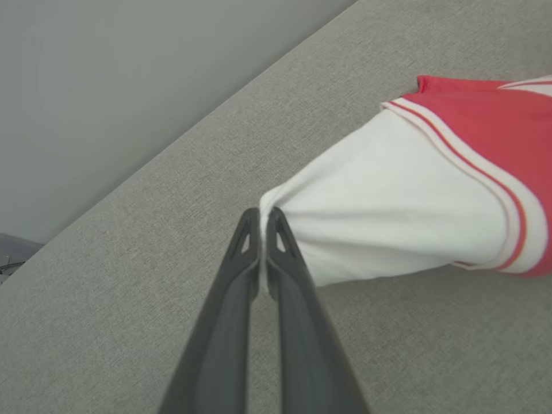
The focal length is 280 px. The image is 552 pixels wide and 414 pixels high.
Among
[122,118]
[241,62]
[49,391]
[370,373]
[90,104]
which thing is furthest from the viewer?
[241,62]

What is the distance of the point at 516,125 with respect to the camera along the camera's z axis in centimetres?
13.5

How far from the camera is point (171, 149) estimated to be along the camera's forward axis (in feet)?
0.970

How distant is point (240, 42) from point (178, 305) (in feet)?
1.419

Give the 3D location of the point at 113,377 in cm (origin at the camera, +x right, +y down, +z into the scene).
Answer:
(-12.3, 13.0, 20.3)

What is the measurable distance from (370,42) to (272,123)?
139 mm

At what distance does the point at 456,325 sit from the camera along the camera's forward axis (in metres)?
0.184

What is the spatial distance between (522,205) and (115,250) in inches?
11.10

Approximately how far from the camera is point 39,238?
512 millimetres

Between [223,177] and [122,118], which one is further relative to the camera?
[122,118]

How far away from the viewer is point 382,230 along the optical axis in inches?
4.49

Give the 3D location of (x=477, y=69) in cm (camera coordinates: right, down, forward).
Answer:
(17.6, -12.0, 25.0)

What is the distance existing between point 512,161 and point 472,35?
8.67 inches

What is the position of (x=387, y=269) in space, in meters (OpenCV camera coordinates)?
(0.047, 0.026, 0.123)

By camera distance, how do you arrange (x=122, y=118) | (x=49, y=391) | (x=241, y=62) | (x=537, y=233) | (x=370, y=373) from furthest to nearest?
(x=241, y=62) → (x=122, y=118) → (x=49, y=391) → (x=370, y=373) → (x=537, y=233)

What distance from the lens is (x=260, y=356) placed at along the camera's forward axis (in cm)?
19.2

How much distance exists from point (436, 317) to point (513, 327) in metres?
0.044

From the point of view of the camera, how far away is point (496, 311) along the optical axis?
7.22 inches

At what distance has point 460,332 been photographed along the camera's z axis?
0.182 metres

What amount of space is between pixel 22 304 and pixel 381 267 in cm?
32.7

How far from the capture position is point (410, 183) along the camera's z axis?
120mm

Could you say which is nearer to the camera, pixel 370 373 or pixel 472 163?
pixel 472 163
